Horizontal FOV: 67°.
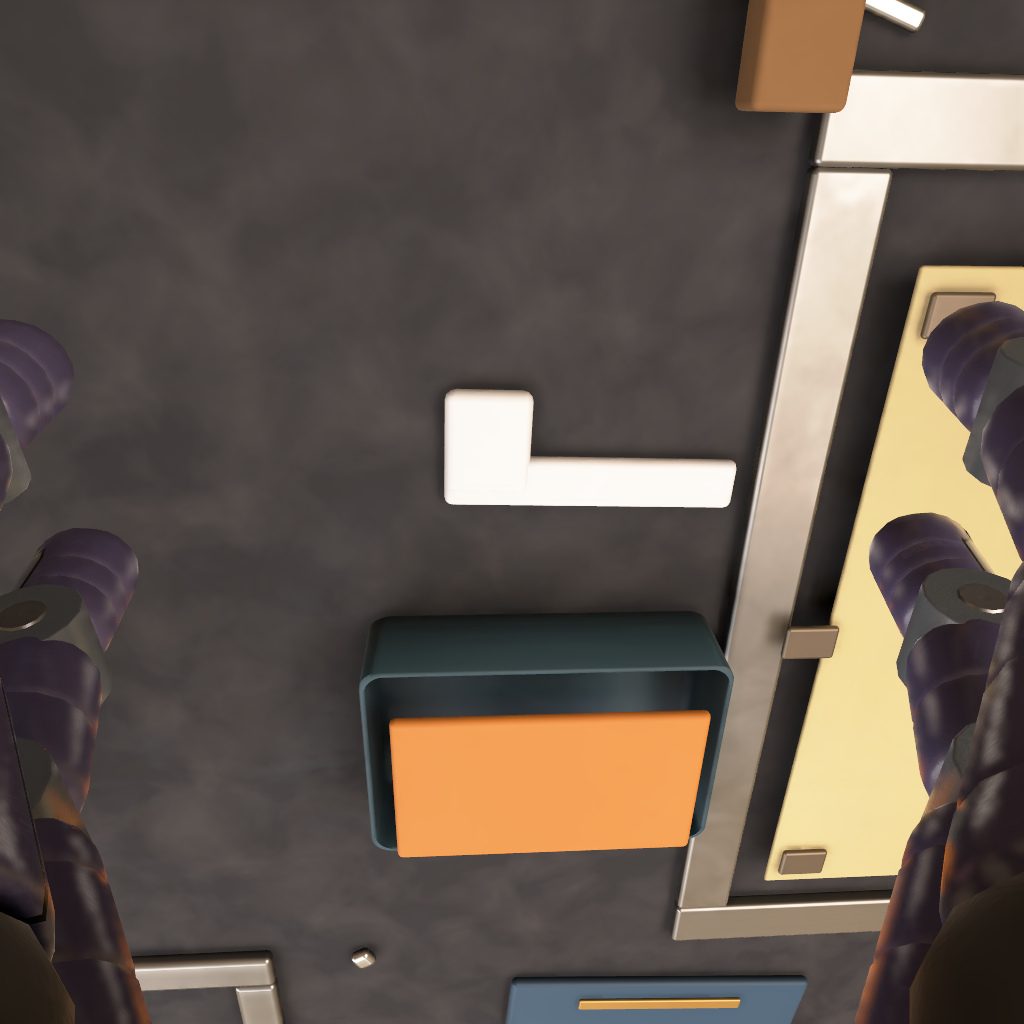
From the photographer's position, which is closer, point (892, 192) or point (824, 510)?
point (892, 192)

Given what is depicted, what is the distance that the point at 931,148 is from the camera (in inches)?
12.05

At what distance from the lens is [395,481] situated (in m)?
0.368

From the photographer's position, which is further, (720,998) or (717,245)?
(720,998)

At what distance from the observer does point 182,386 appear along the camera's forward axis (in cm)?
34.1

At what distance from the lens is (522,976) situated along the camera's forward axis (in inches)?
21.74

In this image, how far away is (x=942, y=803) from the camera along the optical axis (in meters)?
0.107

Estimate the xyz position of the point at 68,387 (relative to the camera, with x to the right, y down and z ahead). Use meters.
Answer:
(-0.081, -0.023, 0.140)

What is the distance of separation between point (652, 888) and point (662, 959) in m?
0.079

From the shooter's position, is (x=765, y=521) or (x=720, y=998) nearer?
(x=765, y=521)

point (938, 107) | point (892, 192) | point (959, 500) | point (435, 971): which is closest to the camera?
point (938, 107)

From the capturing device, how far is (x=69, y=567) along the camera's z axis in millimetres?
148

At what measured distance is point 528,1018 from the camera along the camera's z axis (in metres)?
0.562

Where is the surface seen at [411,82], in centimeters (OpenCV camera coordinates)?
(-3.8, -16.3, 29.3)

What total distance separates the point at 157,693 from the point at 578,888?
0.296 meters

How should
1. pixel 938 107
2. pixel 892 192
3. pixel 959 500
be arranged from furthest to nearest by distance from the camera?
pixel 959 500, pixel 892 192, pixel 938 107

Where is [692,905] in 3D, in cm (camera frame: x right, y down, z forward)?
(12.0, 26.1, 51.2)

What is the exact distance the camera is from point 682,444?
369mm

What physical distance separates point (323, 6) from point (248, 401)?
0.157m

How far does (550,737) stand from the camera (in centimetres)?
35.9

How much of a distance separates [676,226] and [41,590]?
27.4 cm

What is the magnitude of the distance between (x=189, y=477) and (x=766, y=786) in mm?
380

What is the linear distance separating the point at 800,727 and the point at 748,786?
1.87 inches
